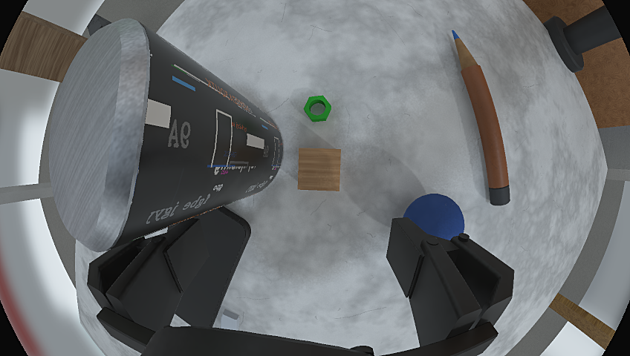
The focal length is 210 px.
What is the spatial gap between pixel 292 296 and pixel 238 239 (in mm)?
63

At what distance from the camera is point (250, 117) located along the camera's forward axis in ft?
0.280

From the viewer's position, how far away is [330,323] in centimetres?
15.0

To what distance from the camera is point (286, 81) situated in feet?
0.465

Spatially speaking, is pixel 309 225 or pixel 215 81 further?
pixel 309 225

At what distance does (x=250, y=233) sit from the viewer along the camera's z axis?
14.8 centimetres

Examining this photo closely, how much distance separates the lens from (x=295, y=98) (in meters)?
0.142

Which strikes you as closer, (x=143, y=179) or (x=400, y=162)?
(x=143, y=179)

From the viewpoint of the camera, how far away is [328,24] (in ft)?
0.447

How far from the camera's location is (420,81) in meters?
0.133

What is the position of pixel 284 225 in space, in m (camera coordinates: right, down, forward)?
(-0.022, 0.034, 0.148)

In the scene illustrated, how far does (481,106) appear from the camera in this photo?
116 millimetres

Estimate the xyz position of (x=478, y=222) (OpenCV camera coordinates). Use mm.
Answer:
(136, 37, 135)

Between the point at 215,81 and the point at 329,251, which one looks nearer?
the point at 215,81

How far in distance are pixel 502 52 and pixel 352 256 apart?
244 mm

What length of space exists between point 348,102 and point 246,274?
0.155 m

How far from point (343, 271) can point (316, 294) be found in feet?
0.098
